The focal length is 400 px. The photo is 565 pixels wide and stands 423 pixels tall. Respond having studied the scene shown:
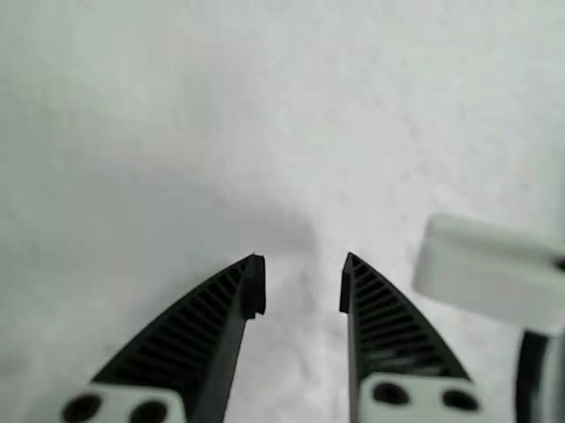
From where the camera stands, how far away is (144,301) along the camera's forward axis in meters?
0.14

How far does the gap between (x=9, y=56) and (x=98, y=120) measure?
0.102 ft

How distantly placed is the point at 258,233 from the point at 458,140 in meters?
0.08

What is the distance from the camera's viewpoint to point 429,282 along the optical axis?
14.5 cm

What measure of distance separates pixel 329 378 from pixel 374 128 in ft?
0.31

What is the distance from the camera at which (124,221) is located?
0.14 meters

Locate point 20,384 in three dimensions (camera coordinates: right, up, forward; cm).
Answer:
(-9.2, -6.1, 14.0)

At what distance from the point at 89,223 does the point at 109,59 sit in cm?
5.4

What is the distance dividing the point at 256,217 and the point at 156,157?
0.129ft

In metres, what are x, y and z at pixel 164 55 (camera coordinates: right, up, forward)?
(-0.038, 0.051, 0.130)

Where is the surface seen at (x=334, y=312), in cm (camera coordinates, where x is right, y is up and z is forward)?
(1.9, -3.7, 14.7)

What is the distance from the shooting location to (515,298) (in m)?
0.14

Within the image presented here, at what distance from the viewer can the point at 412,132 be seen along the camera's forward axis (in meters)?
0.14

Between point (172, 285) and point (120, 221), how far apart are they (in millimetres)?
28

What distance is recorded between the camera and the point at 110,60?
0.13 m

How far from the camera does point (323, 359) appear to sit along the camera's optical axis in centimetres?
15.0

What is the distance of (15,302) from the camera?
135 millimetres

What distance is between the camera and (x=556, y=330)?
0.15 metres
